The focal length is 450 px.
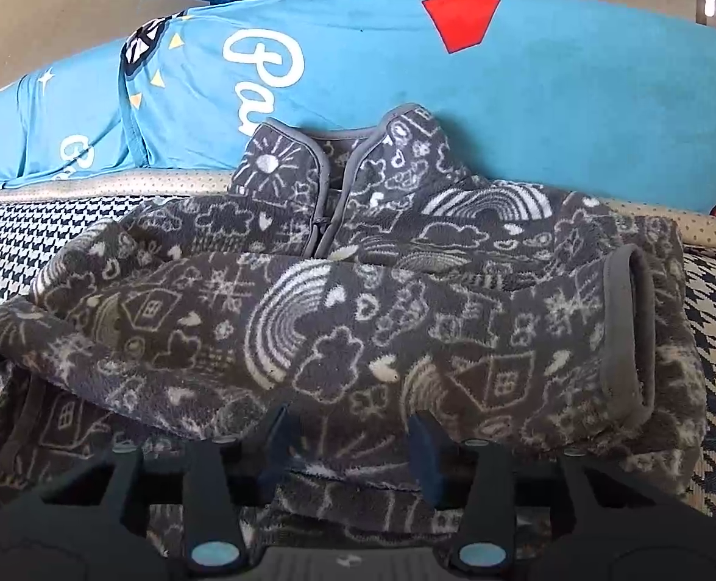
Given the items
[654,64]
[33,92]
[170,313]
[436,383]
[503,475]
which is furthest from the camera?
[33,92]

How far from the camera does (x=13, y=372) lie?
0.677 ft

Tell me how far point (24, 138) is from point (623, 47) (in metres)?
0.729

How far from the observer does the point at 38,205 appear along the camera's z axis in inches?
18.72

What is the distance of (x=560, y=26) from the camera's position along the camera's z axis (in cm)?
27.6

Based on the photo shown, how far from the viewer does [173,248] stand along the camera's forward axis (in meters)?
0.293

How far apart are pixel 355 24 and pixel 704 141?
292mm

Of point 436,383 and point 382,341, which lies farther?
point 382,341

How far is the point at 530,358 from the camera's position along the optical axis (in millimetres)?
172

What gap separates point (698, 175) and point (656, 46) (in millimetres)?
103

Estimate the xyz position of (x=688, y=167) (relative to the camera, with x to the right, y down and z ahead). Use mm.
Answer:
(253, -97, 271)

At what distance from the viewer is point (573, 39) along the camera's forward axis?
275mm

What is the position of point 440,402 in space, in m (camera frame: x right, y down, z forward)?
(0.032, 0.042, 0.167)

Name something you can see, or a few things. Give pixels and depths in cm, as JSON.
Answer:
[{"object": "grey fleece jacket", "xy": [345, 329], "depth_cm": 20.6}, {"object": "bright blue cushion", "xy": [526, 91], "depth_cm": 30.1}]

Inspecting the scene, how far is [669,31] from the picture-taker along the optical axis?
9.62 inches

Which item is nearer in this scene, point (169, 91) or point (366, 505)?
point (366, 505)

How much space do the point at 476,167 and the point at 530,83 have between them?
8.0cm

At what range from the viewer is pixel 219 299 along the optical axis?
23.4cm
